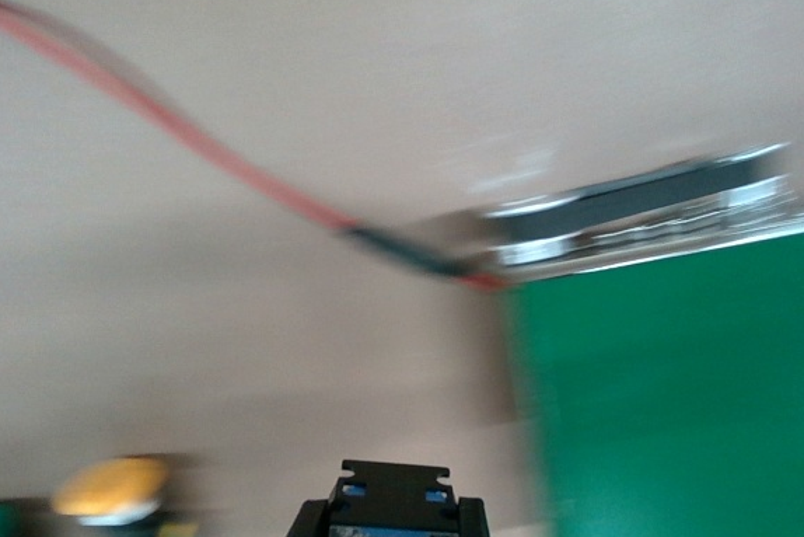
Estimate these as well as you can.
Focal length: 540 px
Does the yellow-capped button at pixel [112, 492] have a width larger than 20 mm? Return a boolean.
True

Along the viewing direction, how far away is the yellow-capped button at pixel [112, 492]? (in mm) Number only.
263

